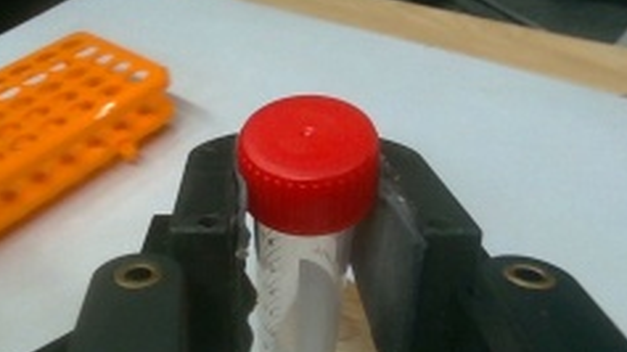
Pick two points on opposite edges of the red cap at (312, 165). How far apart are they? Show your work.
Physical size: about 1.8 cm
Opposite edges: (239, 165), (376, 165)
Apparent size = 376 - 239 = 137 px
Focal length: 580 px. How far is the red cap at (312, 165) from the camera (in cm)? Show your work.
Distance from the camera = focal length * physical size / apparent size = 580 * 1.8 / 137 = 7.6 cm
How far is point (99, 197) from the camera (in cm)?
38.2
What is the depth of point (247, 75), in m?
0.470
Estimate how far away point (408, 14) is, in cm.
55.0
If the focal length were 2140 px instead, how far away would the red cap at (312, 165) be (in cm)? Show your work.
Distance from the camera = focal length * physical size / apparent size = 2140 * 1.8 / 137 = 28.1 cm
